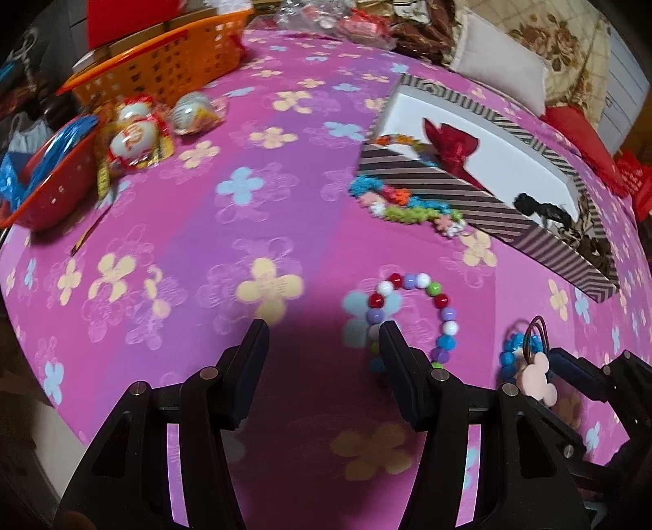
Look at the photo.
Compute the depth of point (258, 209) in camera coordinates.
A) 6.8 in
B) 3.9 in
A)
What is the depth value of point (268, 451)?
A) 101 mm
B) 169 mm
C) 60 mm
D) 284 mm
A)
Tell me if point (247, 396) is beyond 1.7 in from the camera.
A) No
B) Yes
B)
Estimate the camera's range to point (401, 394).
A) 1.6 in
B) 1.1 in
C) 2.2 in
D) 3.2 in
D)
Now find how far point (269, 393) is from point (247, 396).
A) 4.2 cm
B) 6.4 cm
A)
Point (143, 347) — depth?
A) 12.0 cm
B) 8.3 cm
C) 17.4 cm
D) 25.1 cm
A)
